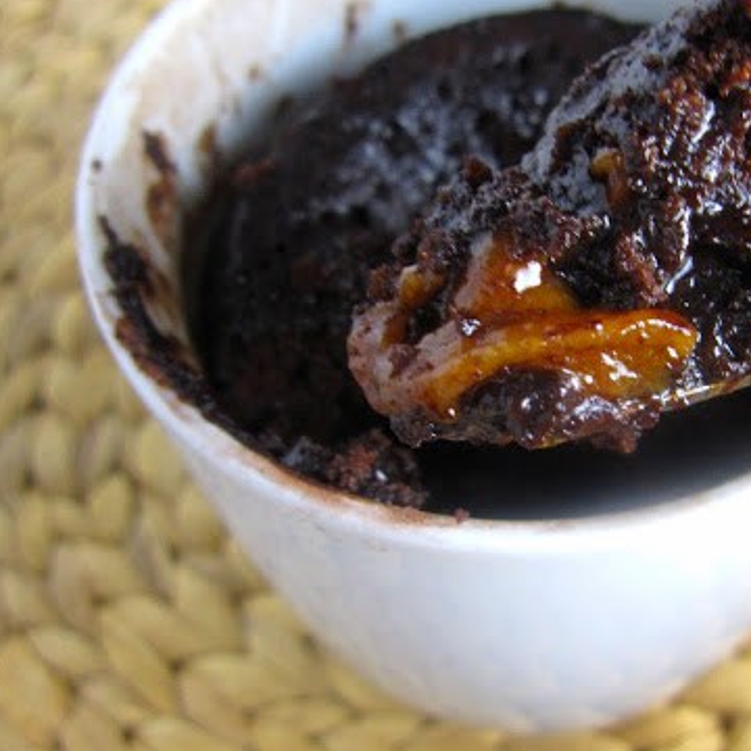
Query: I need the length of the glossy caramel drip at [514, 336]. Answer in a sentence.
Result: It comes to about 2.9 centimeters.
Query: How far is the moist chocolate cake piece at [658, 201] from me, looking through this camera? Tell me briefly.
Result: Roughly 19.8 centimeters from the viewpoint.
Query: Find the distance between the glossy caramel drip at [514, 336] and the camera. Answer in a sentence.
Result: It's about 19.2 centimeters away.
